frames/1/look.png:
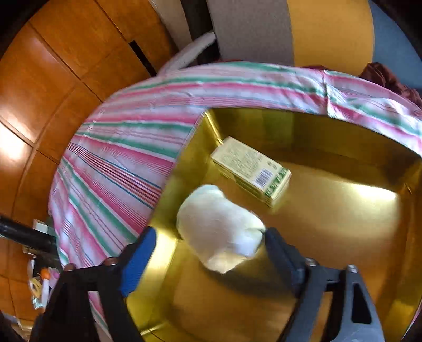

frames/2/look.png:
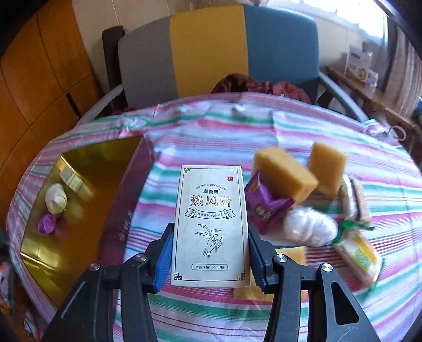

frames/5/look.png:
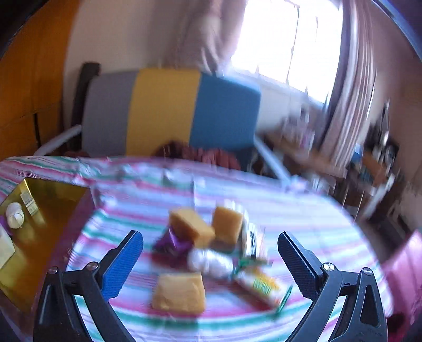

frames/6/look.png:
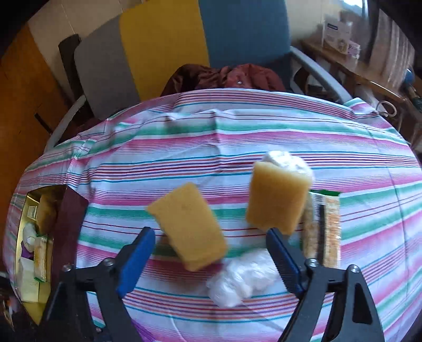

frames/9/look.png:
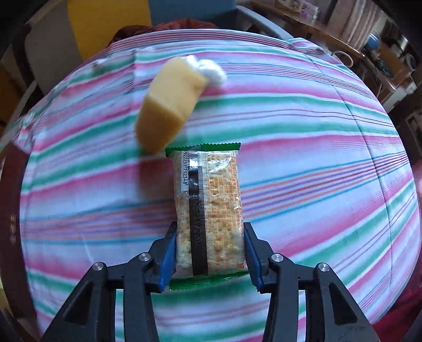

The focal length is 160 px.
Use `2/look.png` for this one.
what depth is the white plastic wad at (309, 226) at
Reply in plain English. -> Relative to the camera, the white plastic wad at (309, 226) sits at a depth of 0.145 meters.
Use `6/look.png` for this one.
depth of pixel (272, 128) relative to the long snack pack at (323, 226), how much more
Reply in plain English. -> The depth gap between the long snack pack at (323, 226) and the farther pixel (272, 128) is 0.097 meters.
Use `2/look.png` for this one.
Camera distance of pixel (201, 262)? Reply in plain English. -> Seen from the camera, pixel (201, 262) lies at a depth of 0.095 meters.
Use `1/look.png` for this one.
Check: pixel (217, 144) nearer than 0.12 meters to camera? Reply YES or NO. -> NO
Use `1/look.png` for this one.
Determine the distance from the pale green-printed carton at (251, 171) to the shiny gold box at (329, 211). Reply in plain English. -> The distance of the pale green-printed carton at (251, 171) from the shiny gold box at (329, 211) is about 0.092 meters.
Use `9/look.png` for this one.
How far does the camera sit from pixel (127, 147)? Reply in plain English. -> From where the picture was taken, pixel (127, 147) is about 0.146 meters away.
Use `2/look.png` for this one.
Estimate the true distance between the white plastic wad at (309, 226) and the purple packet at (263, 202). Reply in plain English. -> A straight line from the white plastic wad at (309, 226) to the purple packet at (263, 202) would be 0.057 meters long.
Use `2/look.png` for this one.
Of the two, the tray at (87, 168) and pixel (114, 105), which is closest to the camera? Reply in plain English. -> Comparing the tray at (87, 168) with pixel (114, 105), the nearer to the camera is the tray at (87, 168).
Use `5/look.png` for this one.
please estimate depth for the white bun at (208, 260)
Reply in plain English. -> Measured from the camera, the white bun at (208, 260) is 0.226 meters away.
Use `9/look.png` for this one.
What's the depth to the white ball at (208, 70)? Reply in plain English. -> The camera is separated from the white ball at (208, 70) by 0.142 meters.
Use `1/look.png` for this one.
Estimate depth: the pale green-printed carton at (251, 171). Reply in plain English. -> The z-distance from the camera to the pale green-printed carton at (251, 171) is 0.137 meters.
